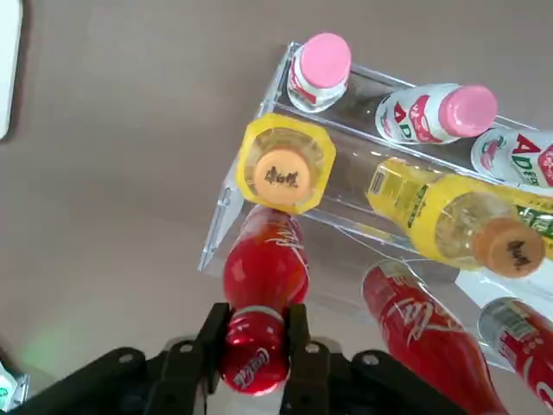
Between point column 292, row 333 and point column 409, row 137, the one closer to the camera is point column 292, row 333.
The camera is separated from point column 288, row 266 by 17 cm.
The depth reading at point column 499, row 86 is 43 cm.
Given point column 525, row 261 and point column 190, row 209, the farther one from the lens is point column 190, row 209.
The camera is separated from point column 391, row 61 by 43 cm.
